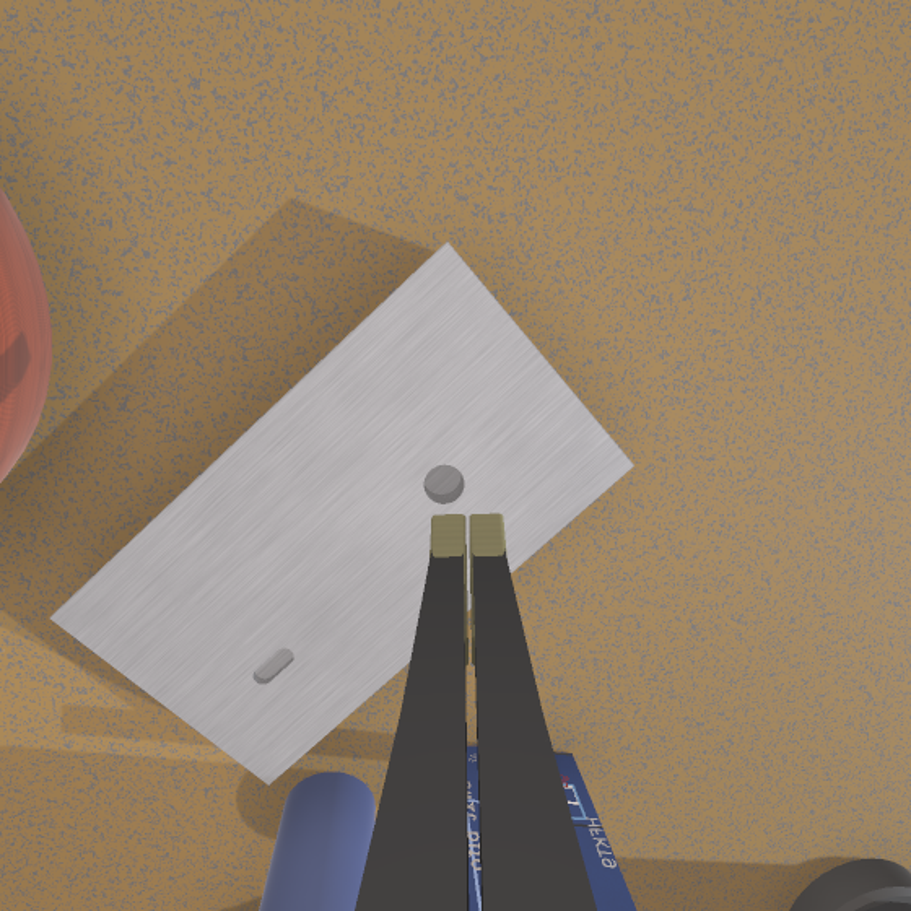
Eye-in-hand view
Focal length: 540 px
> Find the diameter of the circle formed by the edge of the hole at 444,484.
about 1.6 centimeters
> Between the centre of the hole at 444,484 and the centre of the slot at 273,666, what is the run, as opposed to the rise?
about 10.3 centimeters
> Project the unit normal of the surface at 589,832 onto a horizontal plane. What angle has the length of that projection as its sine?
about 90°
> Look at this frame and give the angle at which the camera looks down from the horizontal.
about 76°
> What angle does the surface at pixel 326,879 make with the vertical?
about 0°
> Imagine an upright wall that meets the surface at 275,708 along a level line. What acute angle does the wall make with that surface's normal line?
about 0°
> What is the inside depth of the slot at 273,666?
about 0.4 centimeters
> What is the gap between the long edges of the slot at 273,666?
about 0.8 centimeters
